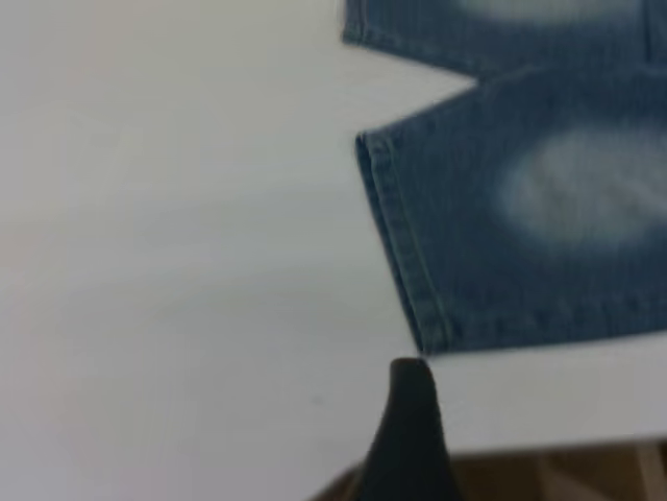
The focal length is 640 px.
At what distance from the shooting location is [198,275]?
40.7cm

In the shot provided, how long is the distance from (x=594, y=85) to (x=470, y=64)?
87 mm

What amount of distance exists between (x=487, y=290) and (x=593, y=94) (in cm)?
16.5

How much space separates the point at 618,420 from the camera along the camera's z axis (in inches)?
14.33

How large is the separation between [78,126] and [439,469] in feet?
1.372

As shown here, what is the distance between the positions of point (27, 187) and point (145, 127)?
85 millimetres

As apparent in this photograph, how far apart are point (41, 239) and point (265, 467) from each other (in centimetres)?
20.4

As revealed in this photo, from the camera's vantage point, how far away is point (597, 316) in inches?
15.44

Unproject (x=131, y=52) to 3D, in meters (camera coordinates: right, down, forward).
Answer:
(-0.148, -0.146, 0.455)

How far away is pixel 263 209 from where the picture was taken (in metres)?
0.422

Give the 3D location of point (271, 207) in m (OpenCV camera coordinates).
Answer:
(-0.046, -0.034, 0.422)

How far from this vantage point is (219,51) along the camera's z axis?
45.8cm

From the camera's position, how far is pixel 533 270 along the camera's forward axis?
40.4 cm

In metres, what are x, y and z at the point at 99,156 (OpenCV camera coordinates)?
(-0.163, -0.069, 0.434)

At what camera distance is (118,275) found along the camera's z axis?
40.5 centimetres

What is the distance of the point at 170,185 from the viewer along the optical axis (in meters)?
0.427

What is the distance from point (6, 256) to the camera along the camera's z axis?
409 millimetres

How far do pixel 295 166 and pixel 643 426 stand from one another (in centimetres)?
26.4
